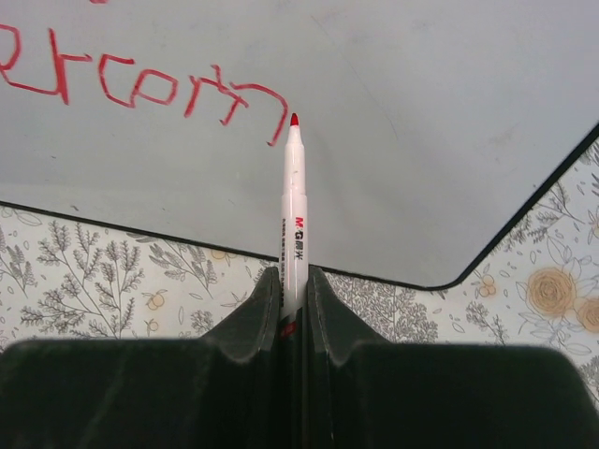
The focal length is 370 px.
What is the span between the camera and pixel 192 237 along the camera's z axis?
11.27 inches

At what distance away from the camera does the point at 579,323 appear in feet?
0.95

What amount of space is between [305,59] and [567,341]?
298mm

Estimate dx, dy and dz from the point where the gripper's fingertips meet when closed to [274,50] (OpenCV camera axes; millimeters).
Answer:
(-9, -96, 7)

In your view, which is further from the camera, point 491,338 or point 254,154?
point 491,338

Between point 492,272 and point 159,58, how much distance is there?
0.28 meters

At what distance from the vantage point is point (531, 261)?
0.964ft

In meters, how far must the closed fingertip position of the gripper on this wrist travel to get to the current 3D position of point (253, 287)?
0.15

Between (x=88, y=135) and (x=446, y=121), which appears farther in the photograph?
(x=88, y=135)

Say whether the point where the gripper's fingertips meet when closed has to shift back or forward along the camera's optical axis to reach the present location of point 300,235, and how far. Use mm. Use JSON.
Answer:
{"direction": "back", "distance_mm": 22}

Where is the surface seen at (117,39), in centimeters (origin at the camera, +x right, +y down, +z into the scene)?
(-8.2, -8.5, 16.4)

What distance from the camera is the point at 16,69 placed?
0.614ft

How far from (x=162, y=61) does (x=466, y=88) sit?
13.8 cm

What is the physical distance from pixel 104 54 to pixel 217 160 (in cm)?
7.6

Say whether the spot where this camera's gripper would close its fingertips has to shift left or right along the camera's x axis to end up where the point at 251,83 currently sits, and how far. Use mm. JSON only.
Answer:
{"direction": "left", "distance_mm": 21}

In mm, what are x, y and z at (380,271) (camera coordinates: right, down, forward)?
(64, 34, 290)

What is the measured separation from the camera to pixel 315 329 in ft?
0.27

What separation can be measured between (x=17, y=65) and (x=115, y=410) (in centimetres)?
22.5

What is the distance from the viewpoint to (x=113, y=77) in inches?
7.11

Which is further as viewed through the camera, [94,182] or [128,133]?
[94,182]

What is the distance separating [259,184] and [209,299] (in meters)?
0.11

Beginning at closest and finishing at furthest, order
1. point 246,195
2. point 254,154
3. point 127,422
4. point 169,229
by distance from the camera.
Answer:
point 127,422
point 254,154
point 246,195
point 169,229

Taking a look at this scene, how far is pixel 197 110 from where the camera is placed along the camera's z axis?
7.46 inches

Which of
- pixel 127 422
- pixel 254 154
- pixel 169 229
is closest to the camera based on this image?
pixel 127 422

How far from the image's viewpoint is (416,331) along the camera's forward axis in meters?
0.29

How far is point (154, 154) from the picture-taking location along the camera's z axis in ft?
0.73

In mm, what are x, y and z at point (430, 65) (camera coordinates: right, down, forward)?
(55, -69, 153)
